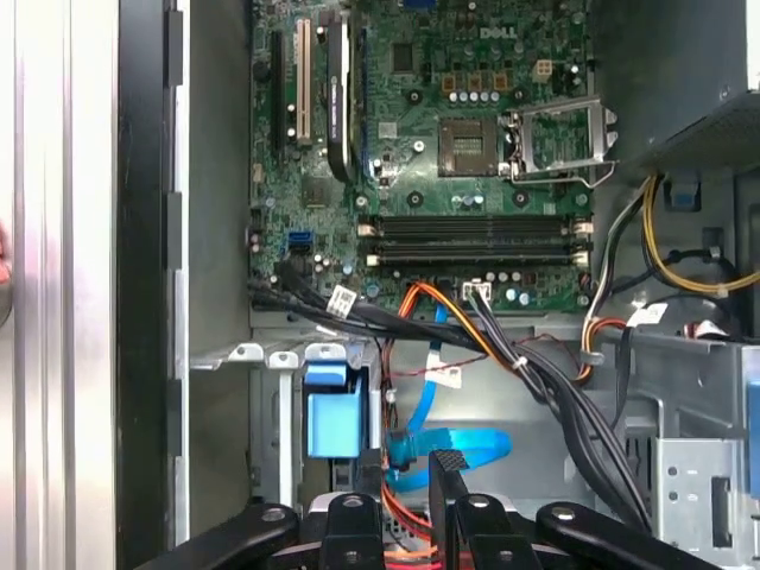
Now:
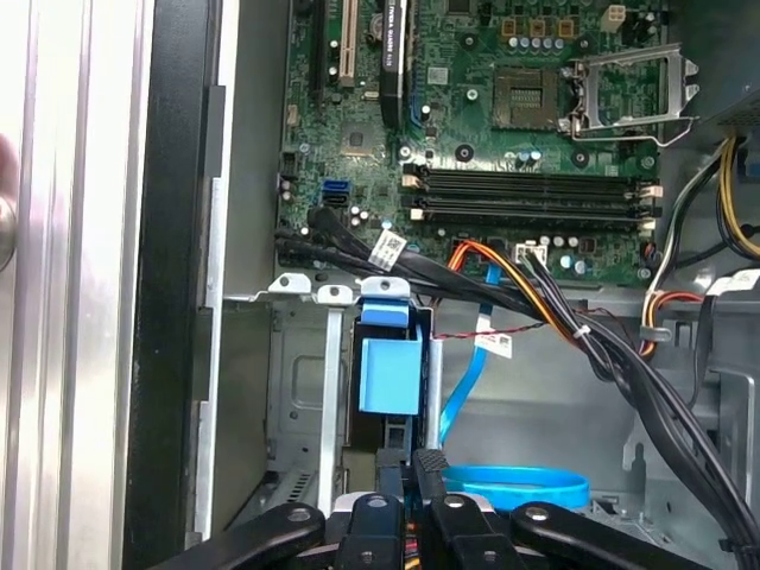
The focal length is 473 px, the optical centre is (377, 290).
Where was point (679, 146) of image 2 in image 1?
[611, 182]
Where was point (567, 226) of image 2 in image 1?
[509, 263]
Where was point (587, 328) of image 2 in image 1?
[524, 359]
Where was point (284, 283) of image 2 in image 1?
[241, 352]
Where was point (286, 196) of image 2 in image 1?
[255, 248]
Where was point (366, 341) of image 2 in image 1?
[311, 397]
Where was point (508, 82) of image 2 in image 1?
[451, 133]
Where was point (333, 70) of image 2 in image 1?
[291, 131]
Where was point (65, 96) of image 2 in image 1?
[52, 163]
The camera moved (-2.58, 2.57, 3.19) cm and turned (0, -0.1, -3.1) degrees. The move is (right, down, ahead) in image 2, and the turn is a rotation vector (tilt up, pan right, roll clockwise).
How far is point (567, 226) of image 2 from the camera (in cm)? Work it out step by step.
In image 1: (509, 263)
Lens distortion: small
Corrected for the turn = (509, 263) rotated by (0, 0.1, 3.1) degrees = (511, 270)
Shift in x = 511 - 567 = -56 px
Pixels from centre = 511 - 377 = 134 px
Depth = (focal length · move right - pixels from centre · move ahead) / shift = (473 · (-2.58) - 134 · 3.19) / (-56) = (-1220.34 - 427.46) / (-56) = -1647.8 / (-56) = 29.4 cm
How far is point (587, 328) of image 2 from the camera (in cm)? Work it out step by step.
In image 1: (524, 359)
Lens distortion: small
Corrected for the turn = (524, 359) rotated by (0, 0.1, 3.1) degrees = (521, 367)
Shift in x = 521 - 587 = -66 px
Pixels from centre = 521 - 377 = 144 px
Depth = (focal length · move right - pixels from centre · move ahead) / shift = (473 · (-2.58) - 144 · 3.19) / (-66) = (-1220.34 - 459.36) / (-66) = -1679.7 / (-66) = 25.4 cm
